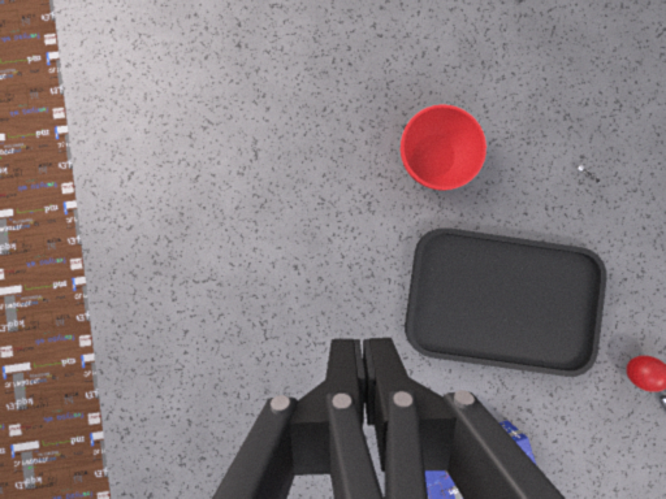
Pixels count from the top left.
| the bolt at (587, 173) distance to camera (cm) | 42.3 |
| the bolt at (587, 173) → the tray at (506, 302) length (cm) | 17.6 |
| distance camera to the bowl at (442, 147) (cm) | 42.2 |
